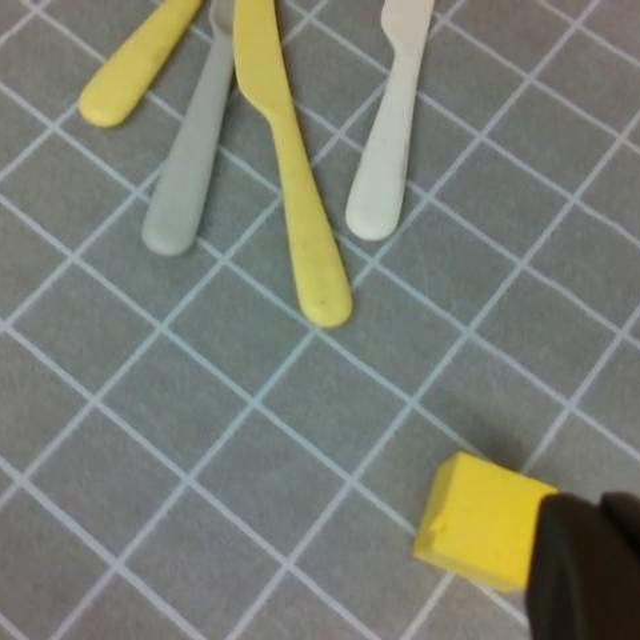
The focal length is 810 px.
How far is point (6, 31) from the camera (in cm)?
36.0
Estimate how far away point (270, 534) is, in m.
0.302
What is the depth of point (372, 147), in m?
0.347
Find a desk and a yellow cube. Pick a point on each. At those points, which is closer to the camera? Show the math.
Desk: pixel (48, 399), depth: about 31.3 cm
Yellow cube: pixel (482, 522), depth: about 27.3 cm
Depths: 27.3 < 31.3
Closer to the camera: yellow cube
